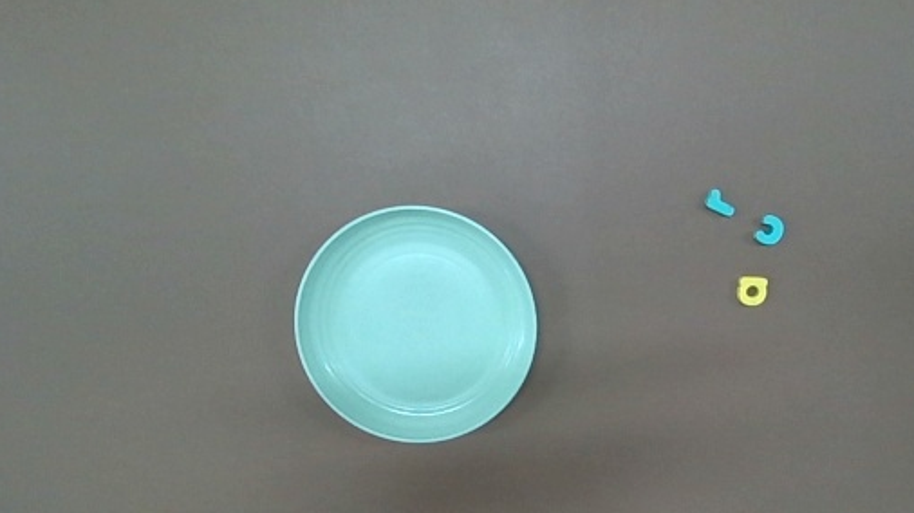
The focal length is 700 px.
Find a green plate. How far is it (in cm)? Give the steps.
Location: (416, 322)
Endpoints: (295, 325), (537, 325)
Size in pixels = 537 − 295 = 242 px
Actual size ≈ 19.9 cm
Distance from the camera = focal length × actual size ÷ size in pixels = 700 × 19.9 ÷ 242 = 57.6 cm
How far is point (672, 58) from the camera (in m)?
0.572
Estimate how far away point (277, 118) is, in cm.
56.4
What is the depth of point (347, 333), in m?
0.595
